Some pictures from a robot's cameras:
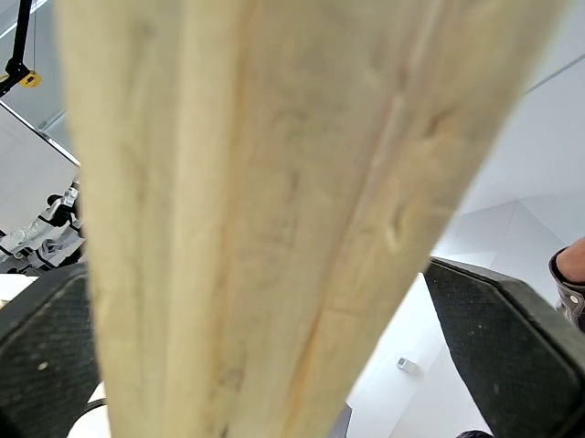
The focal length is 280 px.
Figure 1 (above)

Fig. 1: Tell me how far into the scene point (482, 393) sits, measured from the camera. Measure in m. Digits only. 0.067
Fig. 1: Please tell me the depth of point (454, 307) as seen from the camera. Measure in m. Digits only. 0.076
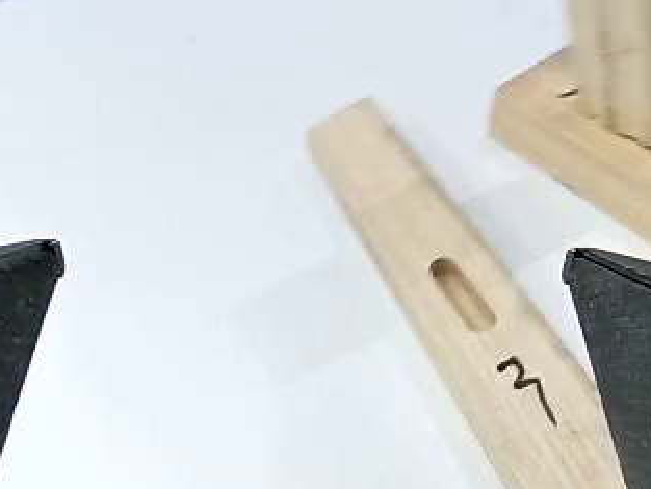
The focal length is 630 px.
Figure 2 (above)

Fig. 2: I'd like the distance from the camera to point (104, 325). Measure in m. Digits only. 0.244
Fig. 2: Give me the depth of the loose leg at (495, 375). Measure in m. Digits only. 0.191
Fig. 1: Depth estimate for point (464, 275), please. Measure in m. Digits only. 0.073
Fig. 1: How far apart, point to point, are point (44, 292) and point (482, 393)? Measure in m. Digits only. 0.105
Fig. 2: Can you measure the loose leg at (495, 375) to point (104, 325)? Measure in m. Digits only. 0.145
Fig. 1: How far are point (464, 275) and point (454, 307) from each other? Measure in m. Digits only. 0.010
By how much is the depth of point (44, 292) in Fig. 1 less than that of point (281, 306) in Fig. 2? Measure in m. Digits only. 0.179
